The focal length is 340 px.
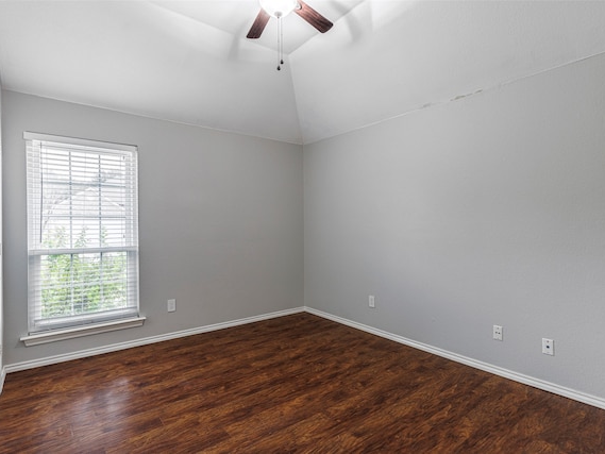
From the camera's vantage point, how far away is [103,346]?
3.22 m

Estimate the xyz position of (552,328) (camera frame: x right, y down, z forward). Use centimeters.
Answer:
(181, 73, 252)

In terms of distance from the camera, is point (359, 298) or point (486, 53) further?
point (359, 298)

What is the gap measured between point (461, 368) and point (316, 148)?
9.74 feet

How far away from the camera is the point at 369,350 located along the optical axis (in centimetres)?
330

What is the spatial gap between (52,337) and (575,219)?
4.23 metres

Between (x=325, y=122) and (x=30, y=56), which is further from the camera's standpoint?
(x=325, y=122)

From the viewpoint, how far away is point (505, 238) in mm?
2761

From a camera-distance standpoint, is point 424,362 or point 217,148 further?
point 217,148

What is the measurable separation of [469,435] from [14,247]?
359cm

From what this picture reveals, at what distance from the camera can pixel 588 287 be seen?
2.36 m

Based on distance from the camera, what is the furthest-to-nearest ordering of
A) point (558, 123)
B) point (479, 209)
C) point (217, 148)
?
point (217, 148) > point (479, 209) > point (558, 123)

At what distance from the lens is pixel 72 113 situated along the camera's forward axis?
3040 mm

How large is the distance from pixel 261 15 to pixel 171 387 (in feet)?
8.96

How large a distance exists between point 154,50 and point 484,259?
10.8 ft

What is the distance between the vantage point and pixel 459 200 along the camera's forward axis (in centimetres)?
305

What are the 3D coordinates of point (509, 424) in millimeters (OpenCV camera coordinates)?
(1255, 1198, 2095)

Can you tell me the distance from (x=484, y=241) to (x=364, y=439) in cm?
185

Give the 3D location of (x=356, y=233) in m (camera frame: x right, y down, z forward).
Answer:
(0.63, 0.07, 3.97)

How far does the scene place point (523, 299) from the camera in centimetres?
266

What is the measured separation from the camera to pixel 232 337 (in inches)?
145

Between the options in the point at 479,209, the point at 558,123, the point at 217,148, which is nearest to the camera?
the point at 558,123

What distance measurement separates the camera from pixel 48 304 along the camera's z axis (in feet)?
9.69
